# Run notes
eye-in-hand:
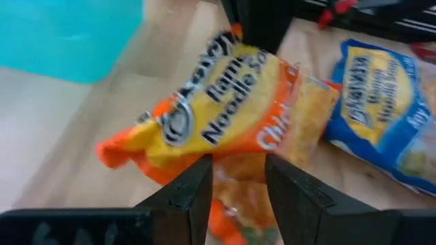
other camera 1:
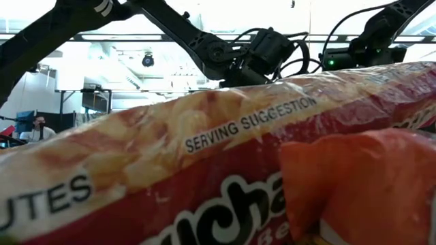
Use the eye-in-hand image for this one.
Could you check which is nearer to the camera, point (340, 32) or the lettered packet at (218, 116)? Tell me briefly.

The lettered packet at (218, 116).

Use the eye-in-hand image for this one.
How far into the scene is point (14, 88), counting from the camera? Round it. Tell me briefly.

Estimated at 0.16 metres.

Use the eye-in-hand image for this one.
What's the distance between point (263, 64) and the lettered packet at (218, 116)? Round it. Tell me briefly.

0.04 metres or so.

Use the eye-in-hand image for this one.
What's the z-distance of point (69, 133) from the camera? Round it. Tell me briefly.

Close to 0.15 metres.

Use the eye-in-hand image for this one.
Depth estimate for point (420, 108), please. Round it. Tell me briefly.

Depth: 0.17 metres.

